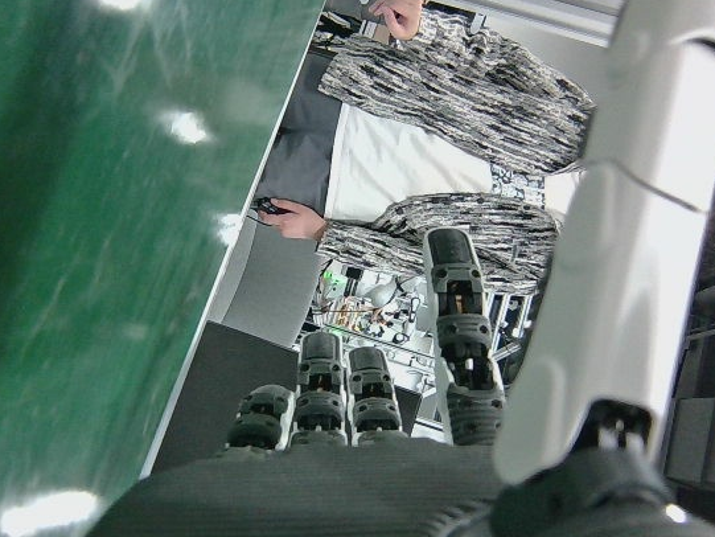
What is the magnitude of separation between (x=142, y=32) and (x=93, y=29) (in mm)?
21

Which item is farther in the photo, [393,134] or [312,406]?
[393,134]

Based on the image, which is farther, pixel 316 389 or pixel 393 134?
pixel 393 134

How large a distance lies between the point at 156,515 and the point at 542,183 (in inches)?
56.01

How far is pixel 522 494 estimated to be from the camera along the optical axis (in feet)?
0.27

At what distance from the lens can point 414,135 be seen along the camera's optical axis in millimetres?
1340

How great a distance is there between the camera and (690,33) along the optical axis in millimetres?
84

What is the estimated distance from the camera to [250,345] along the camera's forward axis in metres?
0.61

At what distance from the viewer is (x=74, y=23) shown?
11.1 cm

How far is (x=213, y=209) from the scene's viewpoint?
0.24 m

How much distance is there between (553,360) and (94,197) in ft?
0.35

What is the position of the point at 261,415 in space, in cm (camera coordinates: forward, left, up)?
(19.1, 3.0, -4.6)

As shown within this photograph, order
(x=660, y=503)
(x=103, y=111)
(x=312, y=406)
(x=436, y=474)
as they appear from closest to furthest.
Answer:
(x=660, y=503)
(x=436, y=474)
(x=103, y=111)
(x=312, y=406)

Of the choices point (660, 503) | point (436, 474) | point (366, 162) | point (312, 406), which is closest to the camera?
point (660, 503)

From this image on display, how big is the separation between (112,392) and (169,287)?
4.3cm

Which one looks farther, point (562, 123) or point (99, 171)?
point (562, 123)

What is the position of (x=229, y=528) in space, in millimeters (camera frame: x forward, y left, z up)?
(86, 18, -37)

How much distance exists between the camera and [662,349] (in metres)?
0.08

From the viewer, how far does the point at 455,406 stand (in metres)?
0.18

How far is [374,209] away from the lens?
4.432ft

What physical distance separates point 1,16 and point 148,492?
0.08m

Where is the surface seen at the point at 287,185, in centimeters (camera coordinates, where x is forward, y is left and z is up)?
(132.2, 15.1, 17.8)

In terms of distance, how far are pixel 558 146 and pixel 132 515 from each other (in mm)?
1459
